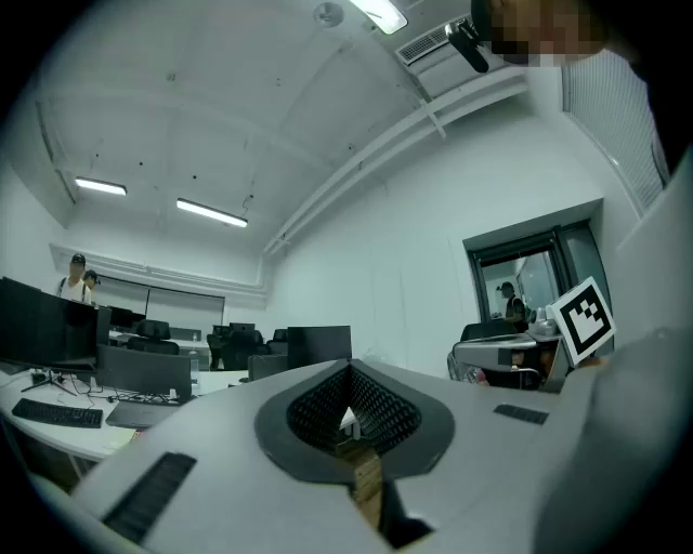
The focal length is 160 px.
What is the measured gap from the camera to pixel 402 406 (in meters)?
0.062

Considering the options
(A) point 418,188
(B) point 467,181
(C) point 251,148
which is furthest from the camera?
(C) point 251,148

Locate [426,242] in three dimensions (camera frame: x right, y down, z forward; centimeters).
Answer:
(69.4, -32.4, 130.6)

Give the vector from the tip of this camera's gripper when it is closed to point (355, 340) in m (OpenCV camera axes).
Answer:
(0.102, 0.587, 1.577)

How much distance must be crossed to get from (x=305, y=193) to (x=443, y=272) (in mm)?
2519

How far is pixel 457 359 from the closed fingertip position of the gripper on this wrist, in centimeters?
16.1

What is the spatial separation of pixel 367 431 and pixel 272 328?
375.8 centimetres

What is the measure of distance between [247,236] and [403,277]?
11.921 feet

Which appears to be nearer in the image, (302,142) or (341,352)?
(341,352)

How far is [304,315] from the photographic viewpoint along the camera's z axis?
248.0 cm

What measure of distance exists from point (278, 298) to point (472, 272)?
3.318m

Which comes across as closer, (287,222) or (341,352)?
(341,352)

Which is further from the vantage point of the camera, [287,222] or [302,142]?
[287,222]

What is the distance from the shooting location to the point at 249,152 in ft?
5.688

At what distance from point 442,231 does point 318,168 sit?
6.238ft

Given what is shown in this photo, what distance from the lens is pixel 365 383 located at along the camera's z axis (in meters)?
0.089

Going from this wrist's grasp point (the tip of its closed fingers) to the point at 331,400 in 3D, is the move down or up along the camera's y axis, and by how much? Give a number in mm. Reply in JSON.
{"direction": "down", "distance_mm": 19}

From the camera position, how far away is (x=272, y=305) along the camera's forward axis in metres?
3.525

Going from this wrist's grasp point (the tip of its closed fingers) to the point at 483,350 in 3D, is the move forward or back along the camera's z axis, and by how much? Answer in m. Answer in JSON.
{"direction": "forward", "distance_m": 0.039}

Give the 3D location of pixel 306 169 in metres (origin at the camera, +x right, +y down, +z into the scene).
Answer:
(-0.582, -1.695, 2.177)

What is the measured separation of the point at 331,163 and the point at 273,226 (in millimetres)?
1888

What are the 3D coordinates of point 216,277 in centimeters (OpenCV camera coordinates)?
(-248.4, -5.8, 267.5)

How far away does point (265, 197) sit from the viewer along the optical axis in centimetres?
258.8

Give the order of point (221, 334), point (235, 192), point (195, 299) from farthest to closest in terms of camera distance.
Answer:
point (195, 299) > point (235, 192) > point (221, 334)

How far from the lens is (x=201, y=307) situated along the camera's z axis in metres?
2.892

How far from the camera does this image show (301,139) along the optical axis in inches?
66.29

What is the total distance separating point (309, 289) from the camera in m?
2.513
